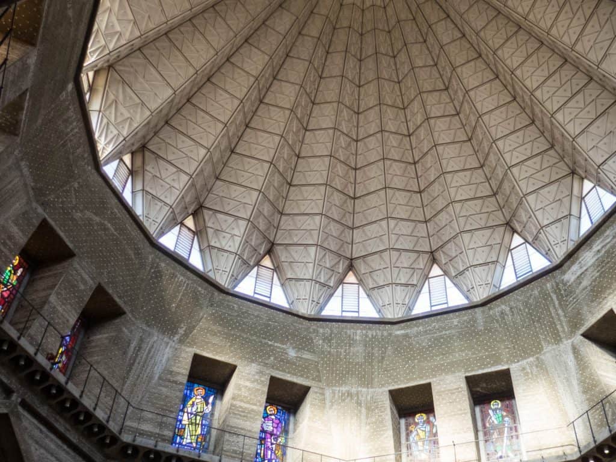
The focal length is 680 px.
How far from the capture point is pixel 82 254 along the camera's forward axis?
71.0 feet

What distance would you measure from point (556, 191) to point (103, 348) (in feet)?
59.2

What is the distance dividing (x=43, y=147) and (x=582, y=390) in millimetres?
18584

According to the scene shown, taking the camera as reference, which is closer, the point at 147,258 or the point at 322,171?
the point at 147,258

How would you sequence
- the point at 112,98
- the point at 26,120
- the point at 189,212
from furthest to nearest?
the point at 189,212 > the point at 112,98 > the point at 26,120

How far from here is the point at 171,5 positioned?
23703 millimetres

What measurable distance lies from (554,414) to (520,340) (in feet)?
10.0

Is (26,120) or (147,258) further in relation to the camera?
(147,258)

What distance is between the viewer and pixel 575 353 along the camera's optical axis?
23406mm

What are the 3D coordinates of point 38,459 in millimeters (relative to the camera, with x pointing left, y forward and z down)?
(7004, 17703, 5955)

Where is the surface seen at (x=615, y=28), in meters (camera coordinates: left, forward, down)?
(-10.36, 22.95, -6.83)

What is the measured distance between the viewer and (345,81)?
29.5m

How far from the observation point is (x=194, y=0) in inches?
965

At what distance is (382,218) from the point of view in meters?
30.1

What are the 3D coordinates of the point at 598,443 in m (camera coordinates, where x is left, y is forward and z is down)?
(-8.58, 20.08, 6.26)

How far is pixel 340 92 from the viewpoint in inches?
1165

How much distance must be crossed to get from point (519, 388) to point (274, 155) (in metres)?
13.4

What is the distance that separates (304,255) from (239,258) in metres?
3.16

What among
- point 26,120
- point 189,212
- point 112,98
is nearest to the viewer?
point 26,120

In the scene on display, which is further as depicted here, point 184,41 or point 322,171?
point 322,171

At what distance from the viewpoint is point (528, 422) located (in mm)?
23250

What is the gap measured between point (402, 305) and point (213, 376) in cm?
845

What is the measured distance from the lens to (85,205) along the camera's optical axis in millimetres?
21594
